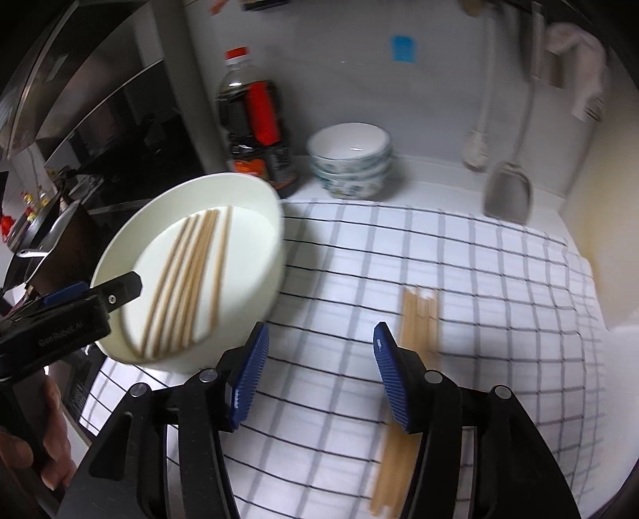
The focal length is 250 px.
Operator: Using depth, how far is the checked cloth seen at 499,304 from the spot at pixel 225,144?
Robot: about 0.554 m
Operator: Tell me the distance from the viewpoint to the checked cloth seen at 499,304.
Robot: about 0.246 m
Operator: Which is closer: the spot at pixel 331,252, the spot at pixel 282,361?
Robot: the spot at pixel 282,361
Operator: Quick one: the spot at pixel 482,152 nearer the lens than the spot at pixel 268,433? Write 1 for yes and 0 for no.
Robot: 0
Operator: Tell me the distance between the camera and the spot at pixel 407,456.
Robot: about 0.167 m
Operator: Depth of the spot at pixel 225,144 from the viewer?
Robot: about 0.437 m
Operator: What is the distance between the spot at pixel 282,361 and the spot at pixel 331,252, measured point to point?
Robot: about 0.150 m
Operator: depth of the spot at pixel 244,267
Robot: about 0.292 m
